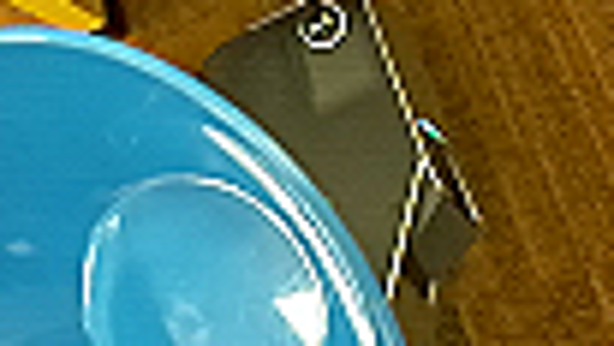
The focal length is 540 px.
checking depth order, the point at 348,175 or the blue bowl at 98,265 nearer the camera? the blue bowl at 98,265
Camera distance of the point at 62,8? 97.3 centimetres
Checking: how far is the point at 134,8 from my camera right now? 111.2 centimetres
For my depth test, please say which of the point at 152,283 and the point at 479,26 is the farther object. the point at 479,26
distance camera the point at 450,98 82.8 centimetres
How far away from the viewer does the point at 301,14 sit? 62.4 centimetres
